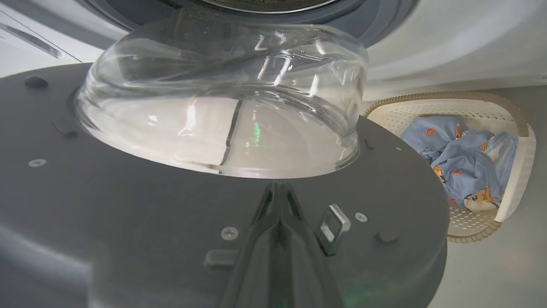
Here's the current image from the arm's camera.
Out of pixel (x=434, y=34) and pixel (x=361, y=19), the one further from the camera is pixel (x=361, y=19).
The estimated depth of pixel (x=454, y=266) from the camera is forty-four centimetres.
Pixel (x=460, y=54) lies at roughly twenty-three centimetres from the camera.
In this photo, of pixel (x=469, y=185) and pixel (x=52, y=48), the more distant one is pixel (x=469, y=185).
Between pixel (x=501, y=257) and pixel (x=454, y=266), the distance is nine centimetres.
